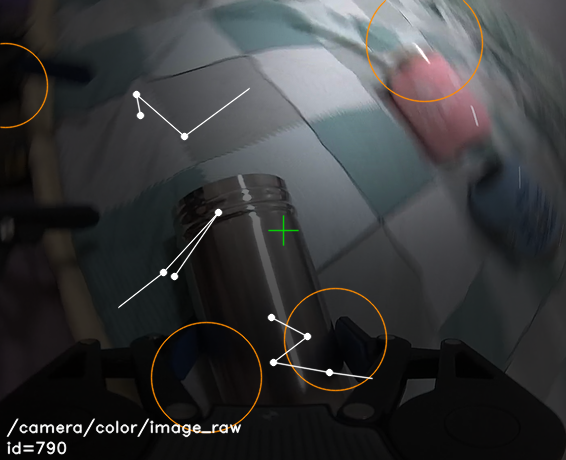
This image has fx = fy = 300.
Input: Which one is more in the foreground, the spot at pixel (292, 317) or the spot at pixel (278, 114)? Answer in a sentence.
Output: From the camera's viewpoint, the closer of the spot at pixel (292, 317) and the spot at pixel (278, 114) is the spot at pixel (292, 317).
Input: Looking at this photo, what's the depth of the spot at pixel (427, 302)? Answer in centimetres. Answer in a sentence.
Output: From where the picture was taken, the spot at pixel (427, 302) is about 21.2 centimeters away.
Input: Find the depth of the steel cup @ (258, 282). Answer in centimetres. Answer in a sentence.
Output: The range from the camera to the steel cup @ (258, 282) is 11.3 centimeters.
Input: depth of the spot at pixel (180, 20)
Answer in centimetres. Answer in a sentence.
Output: The distance from the camera to the spot at pixel (180, 20) is 24.6 centimeters.
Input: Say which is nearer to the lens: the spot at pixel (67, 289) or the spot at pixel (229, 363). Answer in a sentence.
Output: Out of the spot at pixel (67, 289) and the spot at pixel (229, 363), closest to the camera is the spot at pixel (229, 363).
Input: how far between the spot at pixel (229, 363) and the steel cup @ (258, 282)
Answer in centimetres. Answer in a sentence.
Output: The direct distance between the spot at pixel (229, 363) and the steel cup @ (258, 282) works out to 3.4 centimeters.
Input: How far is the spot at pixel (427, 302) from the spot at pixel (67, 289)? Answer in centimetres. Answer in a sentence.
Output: The 3D distance between the spot at pixel (427, 302) and the spot at pixel (67, 289) comes to 24.7 centimeters.
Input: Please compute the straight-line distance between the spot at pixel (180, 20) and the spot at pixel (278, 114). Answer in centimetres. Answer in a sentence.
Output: The direct distance between the spot at pixel (180, 20) and the spot at pixel (278, 114) works out to 15.9 centimeters.
